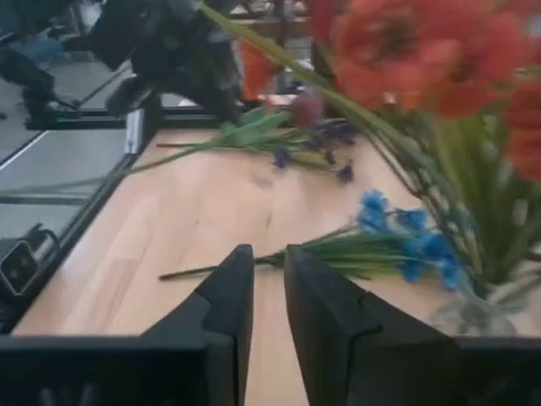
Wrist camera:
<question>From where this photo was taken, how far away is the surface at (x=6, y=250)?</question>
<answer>Along the camera's viewing axis, the surface at (x=6, y=250) is 328 mm out.</answer>
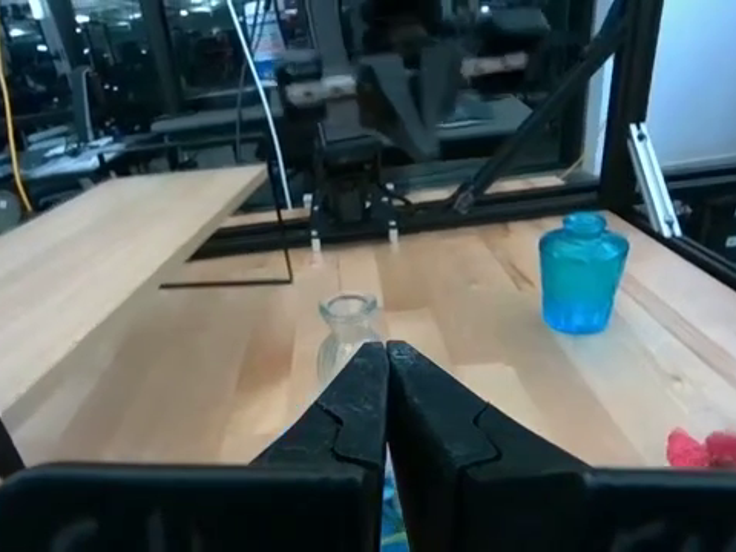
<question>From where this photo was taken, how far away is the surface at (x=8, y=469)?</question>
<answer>Along the camera's viewing axis, the surface at (x=8, y=469) is 187 mm out.</answer>
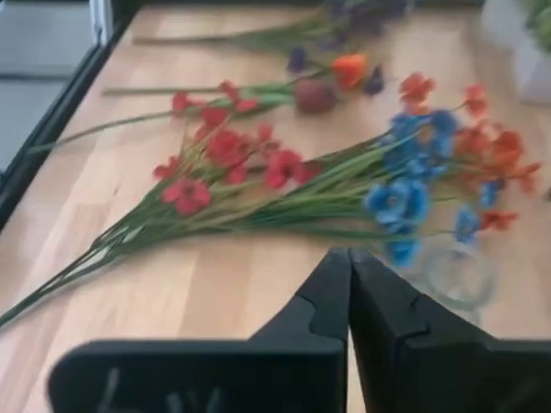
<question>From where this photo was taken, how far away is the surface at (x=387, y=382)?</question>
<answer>Along the camera's viewing axis, the surface at (x=387, y=382) is 66 mm out.</answer>
